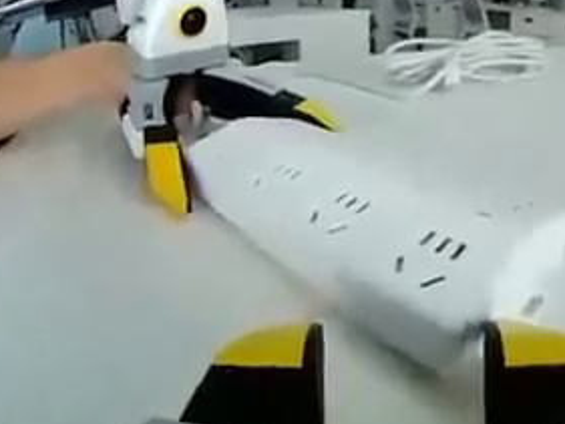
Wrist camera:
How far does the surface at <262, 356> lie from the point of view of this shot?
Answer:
9.8 centimeters.
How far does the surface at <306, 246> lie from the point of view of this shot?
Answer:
16.8 centimeters.
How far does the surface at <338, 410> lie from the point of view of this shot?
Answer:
11.8 centimeters.
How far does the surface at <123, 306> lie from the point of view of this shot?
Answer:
17.2 centimeters.
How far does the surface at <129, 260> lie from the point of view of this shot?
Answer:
20.2 centimeters.
